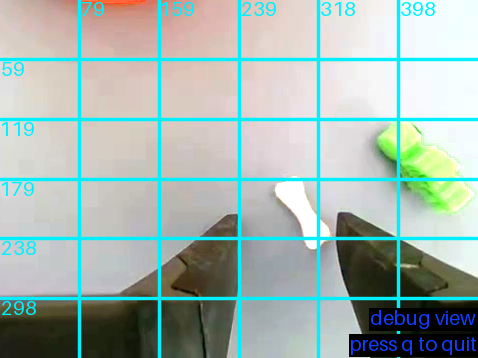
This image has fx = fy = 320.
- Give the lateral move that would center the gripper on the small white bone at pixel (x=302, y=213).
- 5 millimetres to the right
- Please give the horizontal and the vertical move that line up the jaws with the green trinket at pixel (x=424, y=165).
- 44 millimetres to the right, 23 millimetres up
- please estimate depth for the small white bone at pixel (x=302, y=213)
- roughly 109 millimetres
